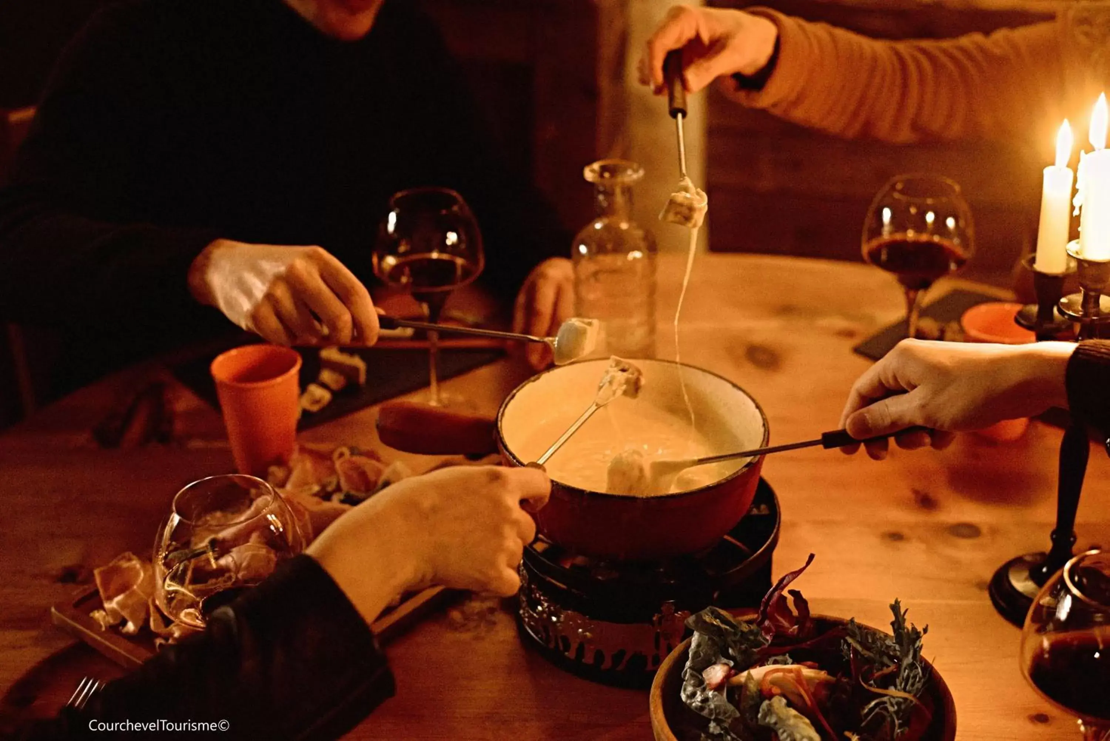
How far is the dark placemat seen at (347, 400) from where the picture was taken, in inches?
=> ~58.7 in
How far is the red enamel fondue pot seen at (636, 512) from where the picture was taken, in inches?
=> ~43.5 in
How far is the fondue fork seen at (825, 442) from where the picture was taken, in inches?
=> ~46.2 in
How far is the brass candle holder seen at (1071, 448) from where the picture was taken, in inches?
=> ~47.5 in
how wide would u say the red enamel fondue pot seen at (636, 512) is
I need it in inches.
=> ~7.6 in
